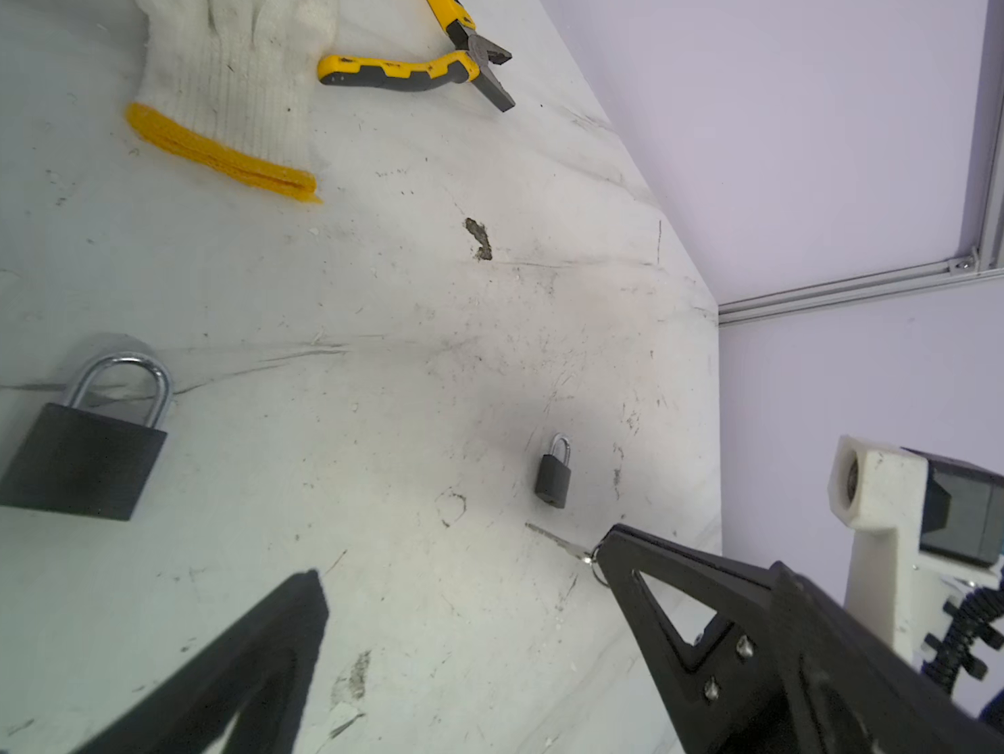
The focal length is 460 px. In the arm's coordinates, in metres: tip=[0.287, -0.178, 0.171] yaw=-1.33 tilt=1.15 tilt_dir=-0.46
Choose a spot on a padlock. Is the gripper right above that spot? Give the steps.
Padlock: pixel (80, 468)
Going straight down, the gripper lands at: (218, 558)
Error right in the picture ≈ -0.048 m
Error up in the picture ≈ 0.029 m
Picture right, in the arm's axes = (cos(yaw), sin(yaw)) = (cos(-1.33), sin(-1.33)) = (0.238, -0.971)
Picture up, in the arm's axes = (-sin(yaw), cos(yaw)) = (0.971, 0.238)
Move = error right × picture right + error up × picture up = -0.048 × (0.238, -0.971) + 0.029 × (0.971, 0.238) = (0.017, 0.054) m
New position = tip + move = (0.287, -0.178) + (0.017, 0.054) = (0.304, -0.124) m
Length of the move = √(0.017² + 0.054²) = 0.057 m
Lined up (within 0.02 m)? 0.057 ≥ 0.02, so no
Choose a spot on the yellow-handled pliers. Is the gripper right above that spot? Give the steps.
Yellow-handled pliers: pixel (350, 71)
Going straight down, the gripper lands at: (218, 558)
Error right in the picture ≈ 0.009 m
Error up in the picture ≈ 0.218 m
Picture right, in the arm's axes = (cos(yaw), sin(yaw)) = (cos(-1.33), sin(-1.33)) = (0.238, -0.971)
Picture up, in the arm's axes = (-sin(yaw), cos(yaw)) = (0.971, 0.238)
Move = error right × picture right + error up × picture up = 0.009 × (0.238, -0.971) + 0.218 × (0.971, 0.238) = (0.214, 0.043) m
New position = tip + move = (0.287, -0.178) + (0.214, 0.043) = (0.501, -0.135) m
Length of the move = √(0.214² + 0.043²) = 0.218 m
Lined up (within 0.02 m)? 0.218 ≥ 0.02, so no
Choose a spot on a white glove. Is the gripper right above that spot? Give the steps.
White glove: pixel (237, 3)
Going straight down, the gripper lands at: (218, 558)
Error right in the picture ≈ -0.042 m, ignoring height (the point only appears right of the landing spot because of the viewpoint)
Error up in the picture ≈ 0.209 m
Picture right, in the arm's axes = (cos(yaw), sin(yaw)) = (cos(-1.33), sin(-1.33)) = (0.238, -0.971)
Picture up, in the arm's axes = (-sin(yaw), cos(yaw)) = (0.971, 0.238)
Move = error right × picture right + error up × picture up = -0.042 × (0.238, -0.971) + 0.209 × (0.971, 0.238) = (0.193, 0.091) m
New position = tip + move = (0.287, -0.178) + (0.193, 0.091) = (0.480, -0.087) m
Length of the move = √(0.193² + 0.091²) = 0.213 m
Lined up (within 0.02 m)? 0.213 ≥ 0.02, so no
